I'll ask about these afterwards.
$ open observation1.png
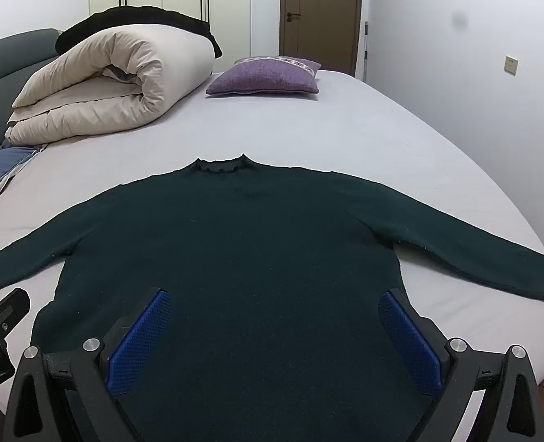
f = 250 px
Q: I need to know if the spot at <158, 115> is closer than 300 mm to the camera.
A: no
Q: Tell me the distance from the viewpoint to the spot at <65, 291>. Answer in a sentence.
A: The range from the camera to the spot at <65, 291> is 263 mm.
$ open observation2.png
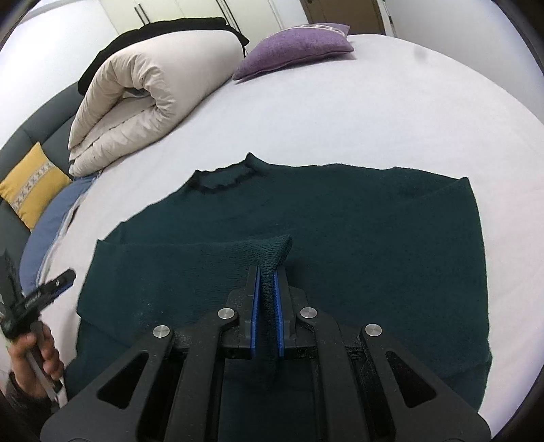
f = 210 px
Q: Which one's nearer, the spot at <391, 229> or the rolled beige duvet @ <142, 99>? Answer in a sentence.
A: Weighing the spot at <391, 229> against the rolled beige duvet @ <142, 99> for camera distance, the nearer is the spot at <391, 229>.
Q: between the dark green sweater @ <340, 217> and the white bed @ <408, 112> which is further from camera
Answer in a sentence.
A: Comparing the dark green sweater @ <340, 217> with the white bed @ <408, 112>, the object at greater depth is the white bed.
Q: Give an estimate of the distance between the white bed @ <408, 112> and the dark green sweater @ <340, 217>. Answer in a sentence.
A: The Euclidean distance from the white bed @ <408, 112> to the dark green sweater @ <340, 217> measures 235 mm.
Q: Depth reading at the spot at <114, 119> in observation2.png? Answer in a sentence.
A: The camera is separated from the spot at <114, 119> in observation2.png by 577 mm.
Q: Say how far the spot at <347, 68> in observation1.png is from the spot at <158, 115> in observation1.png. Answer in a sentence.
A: The distance separating the spot at <347, 68> in observation1.png and the spot at <158, 115> in observation1.png is roughly 2579 mm.
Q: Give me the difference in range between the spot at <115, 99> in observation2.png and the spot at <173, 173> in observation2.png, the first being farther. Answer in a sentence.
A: The range offset of the spot at <115, 99> in observation2.png beyond the spot at <173, 173> in observation2.png is 164 mm.
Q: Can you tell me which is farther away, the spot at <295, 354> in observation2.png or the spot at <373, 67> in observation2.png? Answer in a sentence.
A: Comparing how far the spot at <295, 354> in observation2.png and the spot at <373, 67> in observation2.png are from the camera, the farther is the spot at <373, 67> in observation2.png.
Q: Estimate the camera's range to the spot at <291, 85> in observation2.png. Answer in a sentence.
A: Judging by eye, the spot at <291, 85> in observation2.png is 460 mm from the camera.
